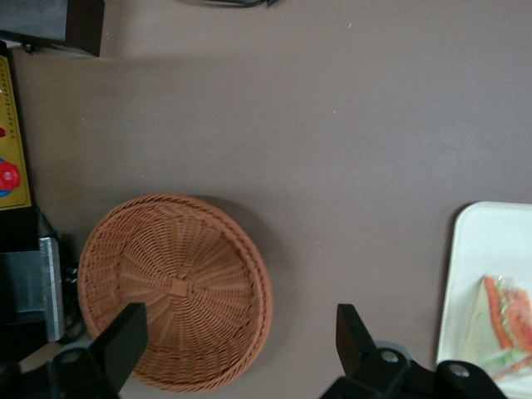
required lateral move for the sandwich at x=504, y=320 = right
gap fingertips the tray at x=482, y=249 = 397 mm
required lateral move for the basket at x=179, y=286 = left
depth reading for the basket at x=179, y=286 = 483 mm
